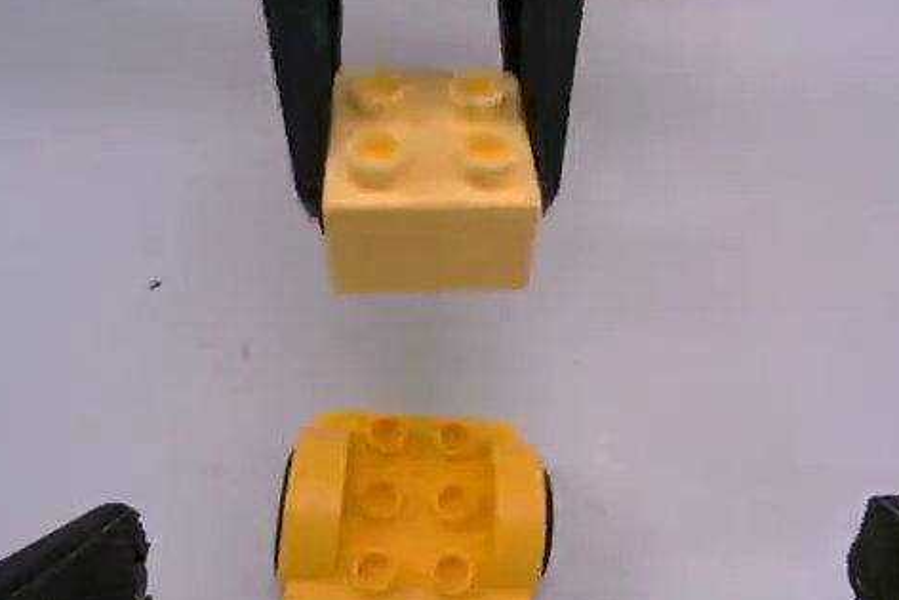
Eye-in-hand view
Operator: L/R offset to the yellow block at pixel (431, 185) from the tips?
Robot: 0.011 m left
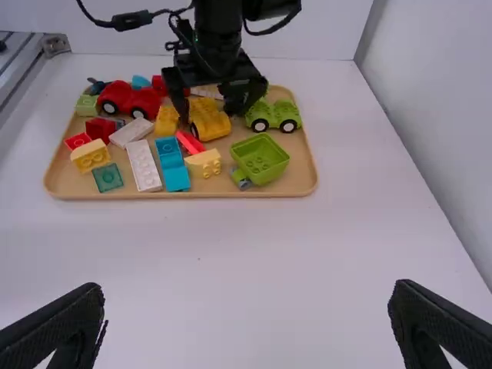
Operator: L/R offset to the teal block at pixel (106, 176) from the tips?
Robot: 0.195 m left
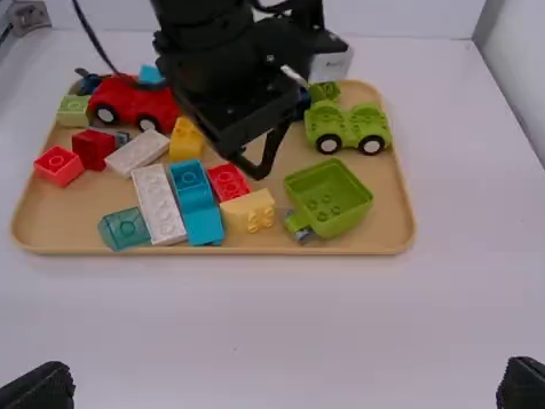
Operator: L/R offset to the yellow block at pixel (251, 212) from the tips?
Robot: 0.034 m left
